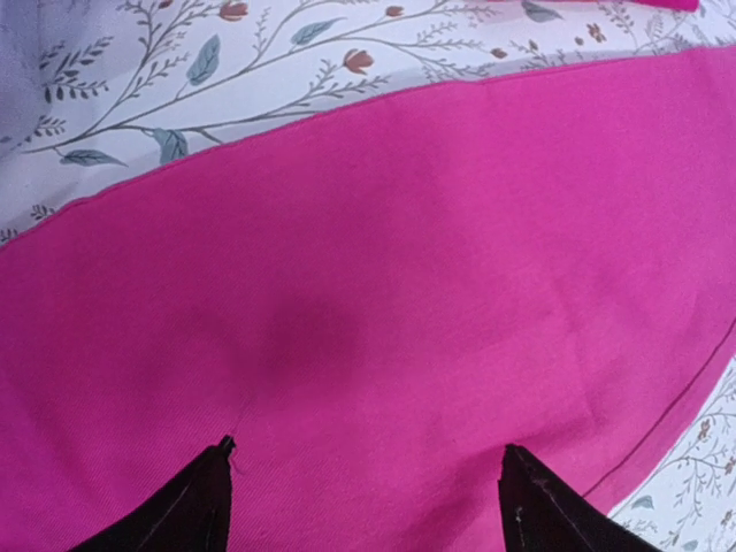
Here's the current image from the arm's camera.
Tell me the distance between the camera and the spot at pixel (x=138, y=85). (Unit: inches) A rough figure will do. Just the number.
6
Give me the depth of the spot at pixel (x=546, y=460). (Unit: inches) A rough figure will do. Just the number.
6
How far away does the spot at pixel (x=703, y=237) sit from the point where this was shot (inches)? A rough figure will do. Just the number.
8
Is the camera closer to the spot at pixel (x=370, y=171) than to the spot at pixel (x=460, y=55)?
yes
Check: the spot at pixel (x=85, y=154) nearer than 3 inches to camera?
no
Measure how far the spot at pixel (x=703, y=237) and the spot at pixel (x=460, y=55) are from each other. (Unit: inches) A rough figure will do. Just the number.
8
